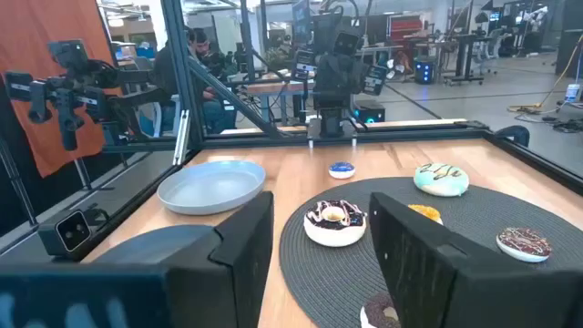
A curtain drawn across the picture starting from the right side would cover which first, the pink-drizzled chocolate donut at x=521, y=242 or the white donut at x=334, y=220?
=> the pink-drizzled chocolate donut
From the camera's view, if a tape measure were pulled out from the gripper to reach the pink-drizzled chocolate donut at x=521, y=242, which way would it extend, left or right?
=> right
